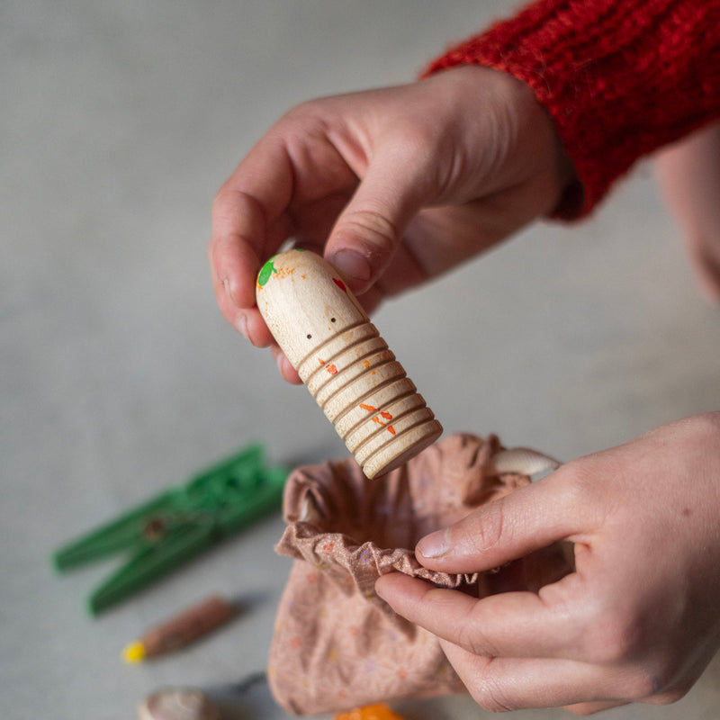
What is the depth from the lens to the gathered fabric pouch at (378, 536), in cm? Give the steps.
Opposite edges: (275, 549), (573, 549)
Real size across the line of sight ≈ 9.6 cm
Size in the image = 573 − 275 = 298 px
Focal length ≈ 1730 px
Depth = focal length × real size ÷ size in the image = 1730 × 9.6 ÷ 298 = 55.7 cm
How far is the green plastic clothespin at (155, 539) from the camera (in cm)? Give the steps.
Opposite edges: (60, 572), (266, 458)
Real size across the line of sight ≈ 8.9 cm
Size in the image = √((266 − 60)² + (572 − 458)²) = 235 px
Depth = focal length × real size ÷ size in the image = 1730 × 8.9 ÷ 235 = 65.5 cm
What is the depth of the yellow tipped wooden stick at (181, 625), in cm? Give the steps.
Opposite edges: (125, 661), (235, 602)
Real size across the line of sight ≈ 4.5 cm
Size in the image = √((235 − 125)² + (661 − 602)²) = 125 px
Depth = focal length × real size ÷ size in the image = 1730 × 4.5 ÷ 125 = 62.3 cm
